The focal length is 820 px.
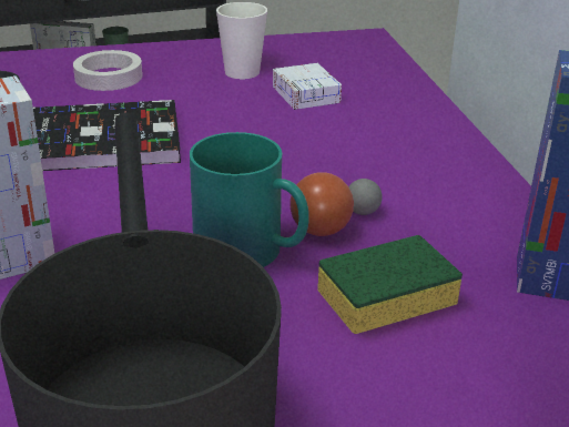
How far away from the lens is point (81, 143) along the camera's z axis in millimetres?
1002

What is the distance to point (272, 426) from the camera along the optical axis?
61.4 cm

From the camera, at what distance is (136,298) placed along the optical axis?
2.274ft

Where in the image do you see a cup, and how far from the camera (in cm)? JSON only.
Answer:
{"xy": [242, 38], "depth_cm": 118.7}

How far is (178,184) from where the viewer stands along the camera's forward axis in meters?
0.96

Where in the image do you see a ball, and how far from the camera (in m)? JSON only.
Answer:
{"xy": [365, 196], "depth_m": 0.883}

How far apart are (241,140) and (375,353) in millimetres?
257

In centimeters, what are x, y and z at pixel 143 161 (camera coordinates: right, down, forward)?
(-17.2, -6.4, 99.5)

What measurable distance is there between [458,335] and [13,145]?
0.43 m

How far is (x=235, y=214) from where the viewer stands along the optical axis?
2.546 feet

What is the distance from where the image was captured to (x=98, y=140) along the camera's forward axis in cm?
101.0

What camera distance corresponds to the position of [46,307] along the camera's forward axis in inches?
25.12

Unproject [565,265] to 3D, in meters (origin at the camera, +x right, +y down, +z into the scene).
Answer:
(0.257, 0.048, 0.768)

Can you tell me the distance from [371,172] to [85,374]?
452mm

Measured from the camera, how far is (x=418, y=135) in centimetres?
107.7
